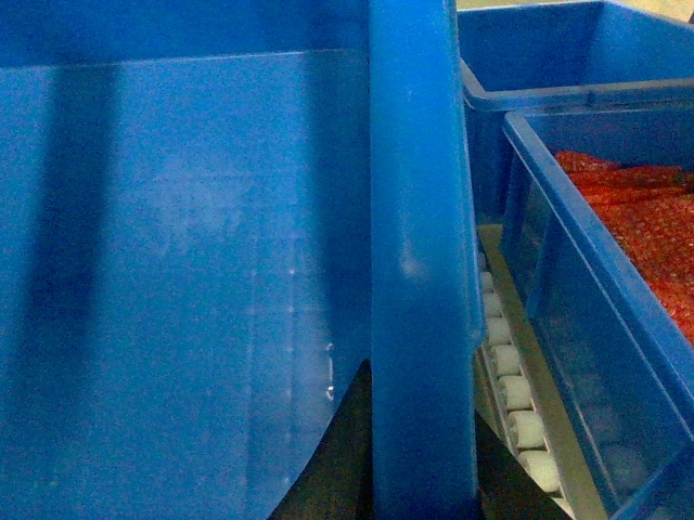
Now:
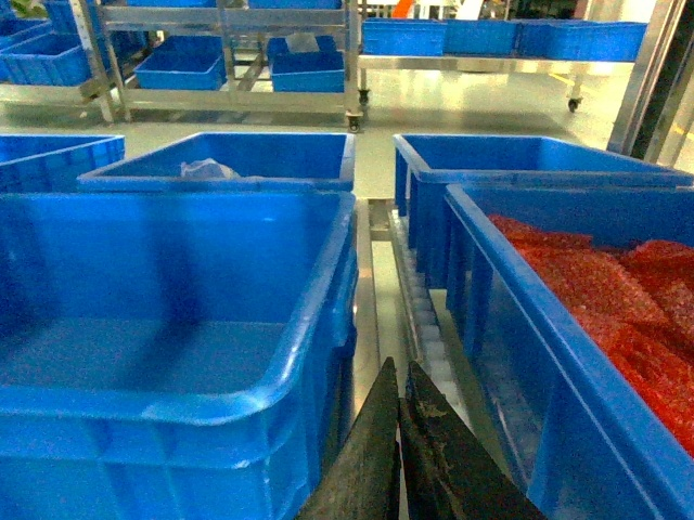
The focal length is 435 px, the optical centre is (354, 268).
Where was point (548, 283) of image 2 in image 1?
[630, 246]
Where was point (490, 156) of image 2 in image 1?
[537, 33]
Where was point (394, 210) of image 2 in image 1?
hidden
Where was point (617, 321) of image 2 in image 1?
out of view
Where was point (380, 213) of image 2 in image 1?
hidden
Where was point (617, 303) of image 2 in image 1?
out of view
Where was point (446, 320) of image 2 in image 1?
[496, 257]
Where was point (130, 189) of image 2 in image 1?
hidden
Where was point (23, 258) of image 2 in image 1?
hidden
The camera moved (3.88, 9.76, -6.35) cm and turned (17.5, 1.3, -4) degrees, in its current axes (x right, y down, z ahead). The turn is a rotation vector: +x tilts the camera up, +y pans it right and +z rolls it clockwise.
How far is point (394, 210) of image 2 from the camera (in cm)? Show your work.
Same point in image 1: hidden, so can't triangulate
Depth ≈ 97.9 cm
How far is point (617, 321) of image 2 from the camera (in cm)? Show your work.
Same point in image 1: out of view, so can't triangulate
Depth ≈ 37.4 cm
